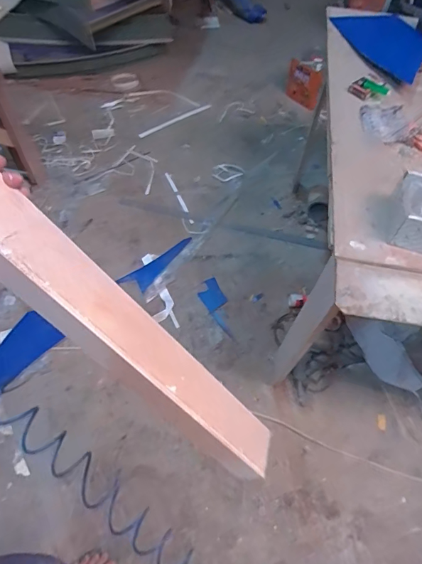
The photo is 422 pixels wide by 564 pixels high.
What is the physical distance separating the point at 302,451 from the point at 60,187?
59.11 inches

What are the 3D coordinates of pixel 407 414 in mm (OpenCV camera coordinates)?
(651, 429, 1352)

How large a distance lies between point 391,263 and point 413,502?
3.016 feet

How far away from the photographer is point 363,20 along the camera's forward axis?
1.189 metres

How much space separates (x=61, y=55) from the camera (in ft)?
6.976

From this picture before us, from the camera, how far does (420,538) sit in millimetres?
1225

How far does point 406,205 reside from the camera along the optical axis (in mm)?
694

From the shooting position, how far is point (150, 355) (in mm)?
518

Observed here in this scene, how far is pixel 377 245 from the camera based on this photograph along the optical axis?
73.5cm

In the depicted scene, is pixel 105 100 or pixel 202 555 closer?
pixel 202 555

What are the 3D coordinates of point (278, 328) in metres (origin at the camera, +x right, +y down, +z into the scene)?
(0.261, 0.169, 1.539)

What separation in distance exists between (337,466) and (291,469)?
0.483ft

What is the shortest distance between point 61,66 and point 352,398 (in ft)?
7.350

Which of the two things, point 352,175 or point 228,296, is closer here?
point 352,175

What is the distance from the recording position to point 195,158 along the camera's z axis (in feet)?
6.552

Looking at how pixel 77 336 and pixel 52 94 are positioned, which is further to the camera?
pixel 52 94

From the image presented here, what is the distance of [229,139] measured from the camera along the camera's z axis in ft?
6.772

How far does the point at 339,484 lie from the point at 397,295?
2.712 ft

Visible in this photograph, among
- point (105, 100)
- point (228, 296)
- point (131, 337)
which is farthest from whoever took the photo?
point (105, 100)

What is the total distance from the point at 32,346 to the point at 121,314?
1.142 meters

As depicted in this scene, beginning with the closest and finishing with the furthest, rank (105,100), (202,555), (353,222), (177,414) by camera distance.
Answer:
(353,222)
(202,555)
(177,414)
(105,100)

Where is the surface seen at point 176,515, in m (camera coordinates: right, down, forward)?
(-0.092, 0.658, 1.263)

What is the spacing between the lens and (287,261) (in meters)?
1.686
